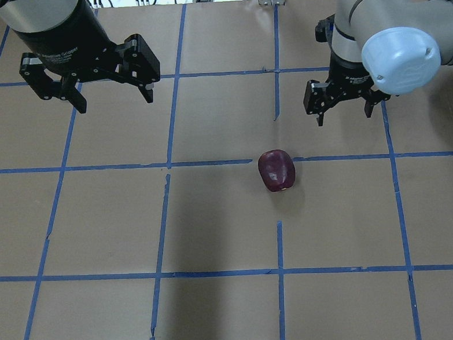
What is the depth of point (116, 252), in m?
0.821
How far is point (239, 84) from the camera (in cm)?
97.2
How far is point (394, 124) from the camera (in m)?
0.904
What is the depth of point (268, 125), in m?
0.918
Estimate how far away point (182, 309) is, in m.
0.768
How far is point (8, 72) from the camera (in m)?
1.033
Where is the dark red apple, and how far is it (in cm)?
(276, 167), 80.2 cm
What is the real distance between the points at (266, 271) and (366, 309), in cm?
19.8
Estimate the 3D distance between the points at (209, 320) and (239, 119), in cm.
43.8
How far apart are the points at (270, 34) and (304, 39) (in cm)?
8.8
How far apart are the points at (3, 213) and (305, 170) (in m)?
0.656
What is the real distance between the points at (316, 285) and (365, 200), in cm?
20.1
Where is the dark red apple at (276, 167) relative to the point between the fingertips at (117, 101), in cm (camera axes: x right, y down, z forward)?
22.0, 9.1, 25.4
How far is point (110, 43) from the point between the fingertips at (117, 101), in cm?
11.3
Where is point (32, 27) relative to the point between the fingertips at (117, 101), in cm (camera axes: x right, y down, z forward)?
-1.1, -3.9, -17.6
